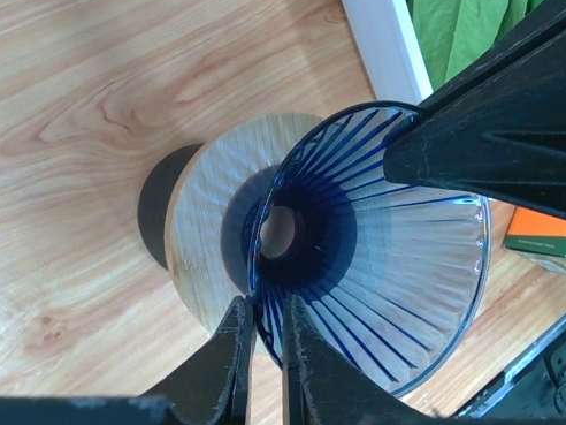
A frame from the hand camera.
* **the filter at (367, 244) approach-axis distance ahead of gripper:** 48 mm
* **the filter at (367, 244) left/right of gripper:** right
